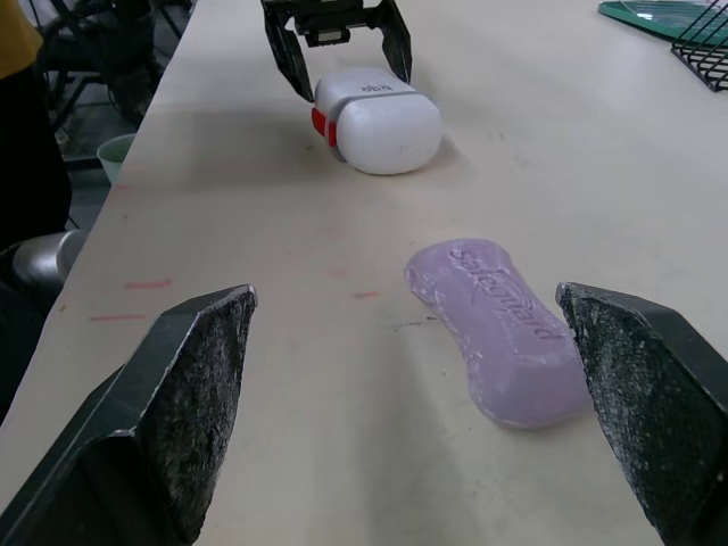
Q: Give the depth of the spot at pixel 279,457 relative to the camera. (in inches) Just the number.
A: 5.3
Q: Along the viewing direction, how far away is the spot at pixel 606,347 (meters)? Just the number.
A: 0.083
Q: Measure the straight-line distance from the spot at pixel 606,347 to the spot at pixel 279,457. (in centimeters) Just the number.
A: 9.7
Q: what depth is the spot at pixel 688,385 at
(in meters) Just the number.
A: 0.062
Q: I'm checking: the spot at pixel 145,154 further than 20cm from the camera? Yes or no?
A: yes
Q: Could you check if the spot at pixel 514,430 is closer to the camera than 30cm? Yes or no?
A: yes
